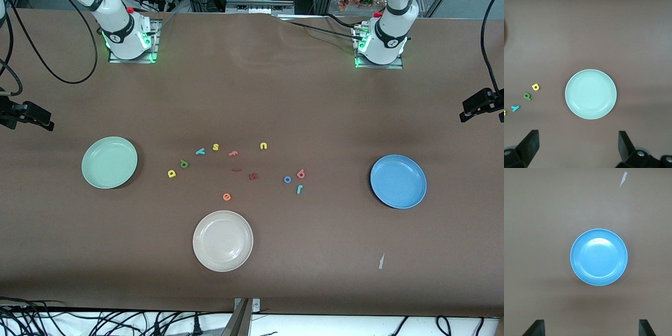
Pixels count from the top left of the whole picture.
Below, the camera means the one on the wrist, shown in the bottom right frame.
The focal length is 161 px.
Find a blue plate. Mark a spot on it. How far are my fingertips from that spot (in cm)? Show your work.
Where the fingertips would meet: pixel (592, 322), depth ≈ 16.4 cm
Blue plate: pixel (599, 257), depth ≈ 56.7 cm
Ahead = object depth - fingertip depth = 56.7 - 16.4 = 40.3 cm
Right of the fingertips ≈ -0.1 cm
Down from the fingertips ≈ -7.8 cm
Distance = √(ahead² + right² + down²) = √(40.3² + (-0.1)² + (-7.8)²) = 41.0 cm
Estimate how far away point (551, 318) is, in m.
0.591
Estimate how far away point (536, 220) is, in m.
0.552
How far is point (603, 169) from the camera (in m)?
0.543
